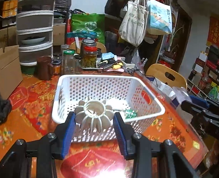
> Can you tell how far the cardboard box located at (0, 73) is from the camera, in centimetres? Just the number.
26.3
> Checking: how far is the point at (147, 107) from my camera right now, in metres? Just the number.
0.366
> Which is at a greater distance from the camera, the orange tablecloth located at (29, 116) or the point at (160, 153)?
orange tablecloth located at (29, 116)
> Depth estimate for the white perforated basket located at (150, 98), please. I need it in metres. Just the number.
0.355
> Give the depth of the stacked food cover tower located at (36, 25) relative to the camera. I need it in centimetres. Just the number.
40.4
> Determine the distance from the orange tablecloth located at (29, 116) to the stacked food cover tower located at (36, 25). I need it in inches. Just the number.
18.0
